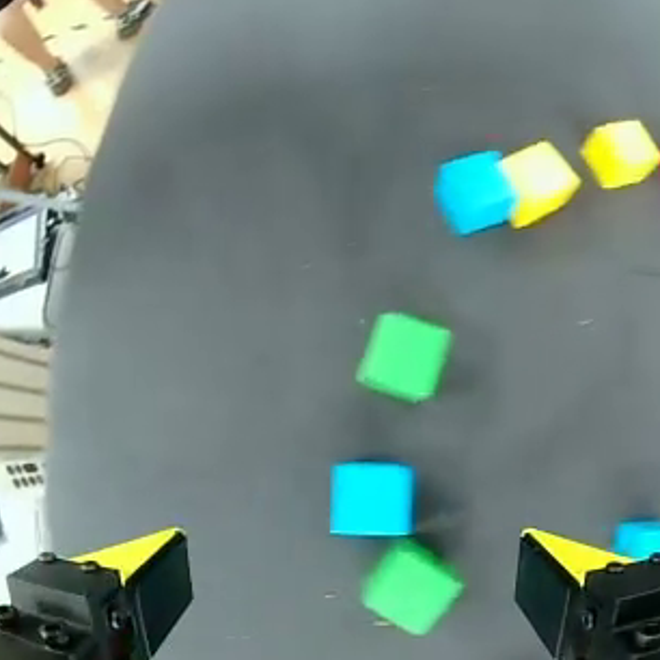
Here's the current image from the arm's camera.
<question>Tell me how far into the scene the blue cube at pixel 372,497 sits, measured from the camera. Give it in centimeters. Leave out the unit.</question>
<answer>18.2</answer>
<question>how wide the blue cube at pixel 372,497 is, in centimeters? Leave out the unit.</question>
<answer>3.4</answer>
